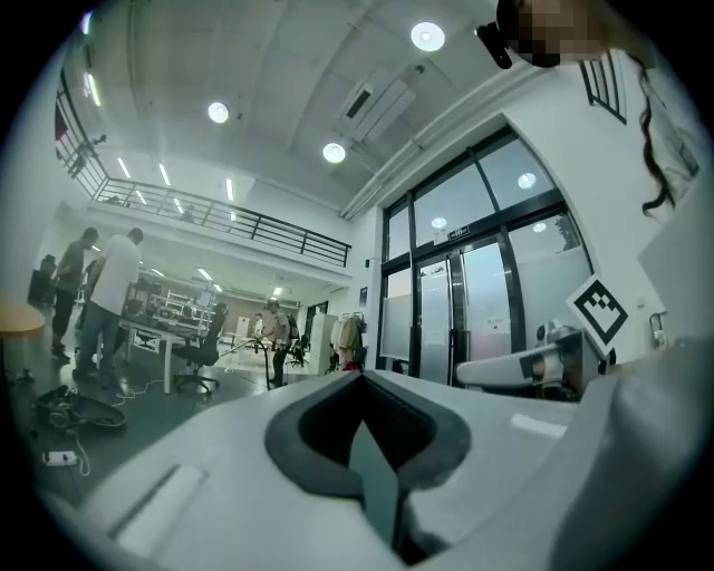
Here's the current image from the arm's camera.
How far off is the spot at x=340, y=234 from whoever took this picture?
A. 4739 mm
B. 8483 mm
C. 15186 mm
A.
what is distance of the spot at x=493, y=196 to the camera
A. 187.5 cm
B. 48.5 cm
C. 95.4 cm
A.
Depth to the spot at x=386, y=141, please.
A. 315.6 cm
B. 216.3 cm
A.
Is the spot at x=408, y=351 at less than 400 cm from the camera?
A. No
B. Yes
B.
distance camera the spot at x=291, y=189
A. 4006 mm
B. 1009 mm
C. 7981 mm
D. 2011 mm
A.
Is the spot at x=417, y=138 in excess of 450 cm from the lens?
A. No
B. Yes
A.
